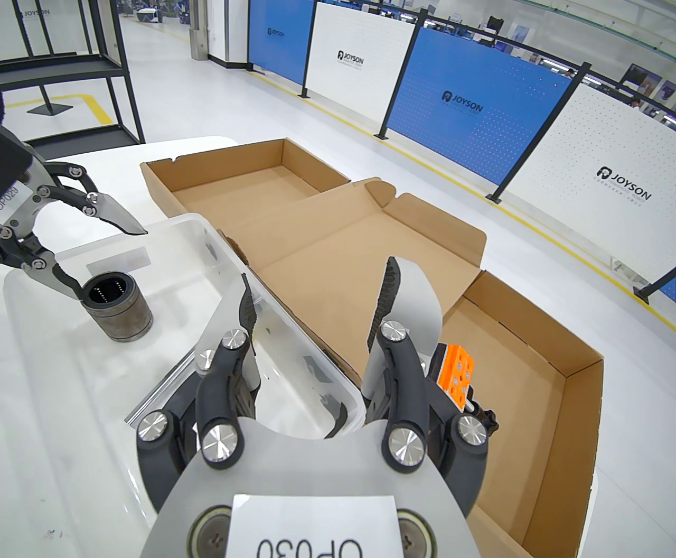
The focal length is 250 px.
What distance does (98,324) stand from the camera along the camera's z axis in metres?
0.272

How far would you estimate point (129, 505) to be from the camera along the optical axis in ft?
0.688

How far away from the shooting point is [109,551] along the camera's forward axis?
0.187 m

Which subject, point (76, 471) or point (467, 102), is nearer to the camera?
point (76, 471)

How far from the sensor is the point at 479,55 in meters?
1.878

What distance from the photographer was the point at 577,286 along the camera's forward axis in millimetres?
1637

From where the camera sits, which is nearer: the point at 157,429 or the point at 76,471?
the point at 157,429

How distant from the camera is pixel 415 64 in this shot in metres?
2.216

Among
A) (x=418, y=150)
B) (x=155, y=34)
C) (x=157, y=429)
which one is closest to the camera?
(x=157, y=429)

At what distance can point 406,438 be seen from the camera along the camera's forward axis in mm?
61

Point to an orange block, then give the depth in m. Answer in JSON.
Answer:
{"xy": [456, 372], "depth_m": 0.245}

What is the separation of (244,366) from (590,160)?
2.712 metres

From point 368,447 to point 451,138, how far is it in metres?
2.871

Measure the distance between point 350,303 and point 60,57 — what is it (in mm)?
1721

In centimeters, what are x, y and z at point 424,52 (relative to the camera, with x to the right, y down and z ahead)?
(92.6, -200.6, 212.4)

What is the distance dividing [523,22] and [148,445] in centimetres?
407.4

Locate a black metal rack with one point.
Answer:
[110, 77]

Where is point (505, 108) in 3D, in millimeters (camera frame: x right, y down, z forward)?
(1492, -1368, 1921)

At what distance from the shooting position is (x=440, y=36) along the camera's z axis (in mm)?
1990
